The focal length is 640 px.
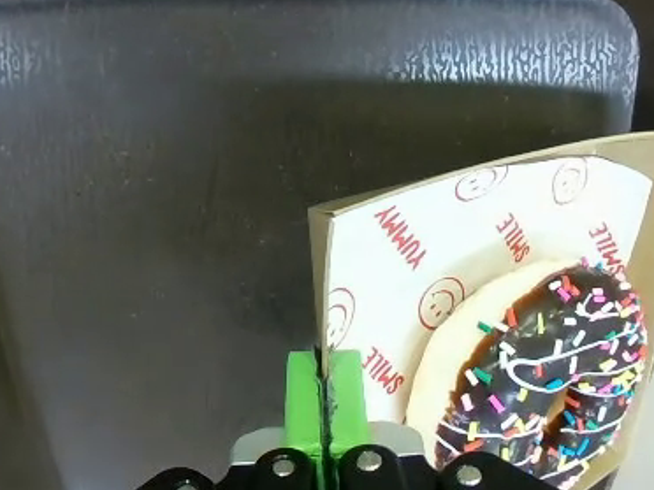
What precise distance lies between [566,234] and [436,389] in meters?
0.057

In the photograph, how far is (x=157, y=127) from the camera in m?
0.211

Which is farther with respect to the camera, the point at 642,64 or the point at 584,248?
the point at 642,64

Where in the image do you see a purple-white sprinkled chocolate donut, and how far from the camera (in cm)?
(559, 369), 17.0 cm

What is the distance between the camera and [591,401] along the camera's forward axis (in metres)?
0.177

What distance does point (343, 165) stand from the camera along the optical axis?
21.9cm

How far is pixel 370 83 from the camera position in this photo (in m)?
0.206

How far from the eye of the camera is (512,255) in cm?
16.9

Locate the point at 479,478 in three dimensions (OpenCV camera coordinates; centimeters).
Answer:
(2.5, 3.9, 9.8)

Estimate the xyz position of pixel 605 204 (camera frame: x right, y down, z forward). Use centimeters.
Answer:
(8.1, -1.1, 17.3)

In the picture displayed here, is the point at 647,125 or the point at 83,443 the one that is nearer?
the point at 647,125

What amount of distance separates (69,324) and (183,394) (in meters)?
0.056

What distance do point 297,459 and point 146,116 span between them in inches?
5.64

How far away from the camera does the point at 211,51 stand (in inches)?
7.90

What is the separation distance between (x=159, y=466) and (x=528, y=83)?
0.755 feet

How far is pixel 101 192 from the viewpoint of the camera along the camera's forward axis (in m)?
0.221

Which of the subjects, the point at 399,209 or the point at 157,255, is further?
the point at 157,255

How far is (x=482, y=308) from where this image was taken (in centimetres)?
16.5
